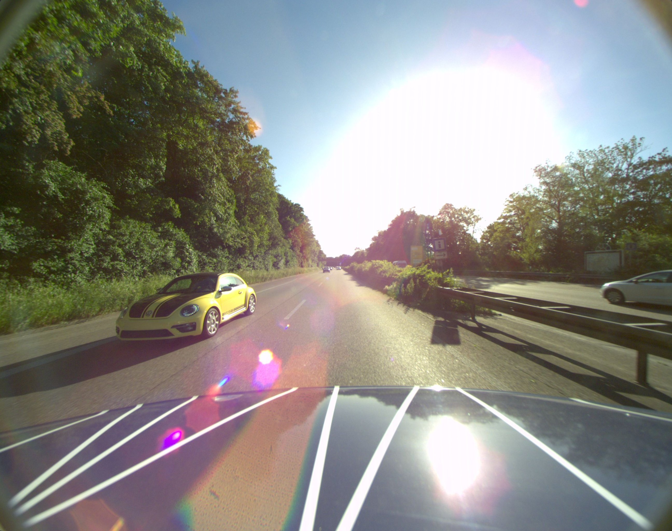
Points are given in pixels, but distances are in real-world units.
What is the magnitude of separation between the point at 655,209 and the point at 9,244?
48.4 m

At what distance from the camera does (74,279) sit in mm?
10339

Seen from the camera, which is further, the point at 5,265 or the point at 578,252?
the point at 578,252

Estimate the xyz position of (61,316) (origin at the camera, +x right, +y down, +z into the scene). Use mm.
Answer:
(-8276, 1437, 7083)

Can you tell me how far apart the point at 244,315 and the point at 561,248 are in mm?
30483

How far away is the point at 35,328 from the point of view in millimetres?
6474

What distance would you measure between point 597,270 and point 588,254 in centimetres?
141

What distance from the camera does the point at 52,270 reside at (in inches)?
373

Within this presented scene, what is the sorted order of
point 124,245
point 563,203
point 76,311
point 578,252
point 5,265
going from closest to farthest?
point 76,311 → point 5,265 → point 124,245 → point 578,252 → point 563,203

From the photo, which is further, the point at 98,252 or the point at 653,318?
the point at 98,252

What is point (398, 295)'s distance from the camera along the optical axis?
10.9 m

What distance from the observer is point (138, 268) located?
43.3 ft

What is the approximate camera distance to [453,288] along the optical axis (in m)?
9.02

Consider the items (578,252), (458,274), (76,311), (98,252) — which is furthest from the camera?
(458,274)

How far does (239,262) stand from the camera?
26.3m

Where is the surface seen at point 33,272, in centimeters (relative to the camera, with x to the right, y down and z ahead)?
(-1126, 15, 875)

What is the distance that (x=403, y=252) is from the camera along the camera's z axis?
71.1 meters

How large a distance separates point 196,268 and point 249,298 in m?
13.5

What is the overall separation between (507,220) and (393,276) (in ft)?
173

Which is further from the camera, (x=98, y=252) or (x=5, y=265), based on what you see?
(x=98, y=252)

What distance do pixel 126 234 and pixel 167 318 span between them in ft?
37.7

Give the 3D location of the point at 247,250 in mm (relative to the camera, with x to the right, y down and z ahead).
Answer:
(-10656, -2128, 28051)

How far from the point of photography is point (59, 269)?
9655 mm
